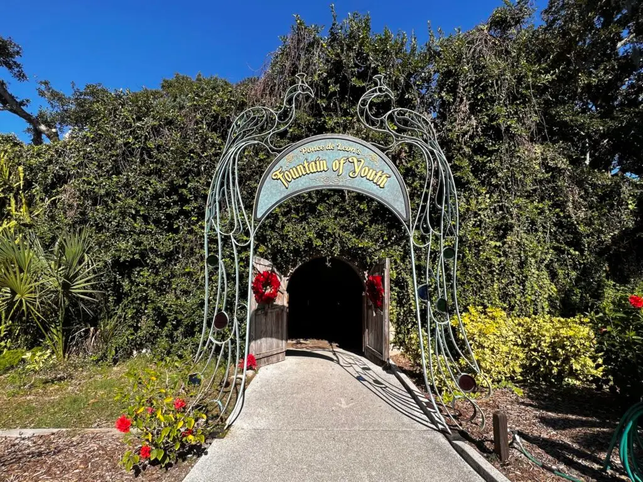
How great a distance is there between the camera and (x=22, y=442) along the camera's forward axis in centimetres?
387

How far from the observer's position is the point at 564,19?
920cm

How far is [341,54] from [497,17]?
3.95 metres

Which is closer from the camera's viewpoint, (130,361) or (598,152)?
(130,361)

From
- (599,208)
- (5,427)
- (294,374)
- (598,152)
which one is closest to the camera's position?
(5,427)

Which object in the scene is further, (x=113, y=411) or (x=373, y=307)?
(x=373, y=307)

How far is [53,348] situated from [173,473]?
5.31m

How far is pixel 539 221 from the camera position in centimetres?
761

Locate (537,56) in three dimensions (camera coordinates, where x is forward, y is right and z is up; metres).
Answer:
(9.25, 5.95, 5.09)

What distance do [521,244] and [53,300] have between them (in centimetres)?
978

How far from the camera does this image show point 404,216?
15.6 feet

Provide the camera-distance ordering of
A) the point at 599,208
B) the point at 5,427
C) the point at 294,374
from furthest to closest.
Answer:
the point at 599,208, the point at 294,374, the point at 5,427

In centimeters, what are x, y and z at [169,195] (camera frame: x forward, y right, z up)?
(765, -345, 104)

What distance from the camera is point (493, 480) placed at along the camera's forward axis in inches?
118

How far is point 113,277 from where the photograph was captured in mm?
7258

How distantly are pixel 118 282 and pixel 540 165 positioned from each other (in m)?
9.93

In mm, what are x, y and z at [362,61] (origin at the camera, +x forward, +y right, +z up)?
(8312, 1017, 4448)

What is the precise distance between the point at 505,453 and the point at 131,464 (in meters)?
3.55

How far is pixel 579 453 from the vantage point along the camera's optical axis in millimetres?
3537

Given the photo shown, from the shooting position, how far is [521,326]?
20.1 feet

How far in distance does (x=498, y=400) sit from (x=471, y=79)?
6.87 meters

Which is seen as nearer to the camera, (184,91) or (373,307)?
(373,307)

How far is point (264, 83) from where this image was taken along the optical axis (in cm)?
846
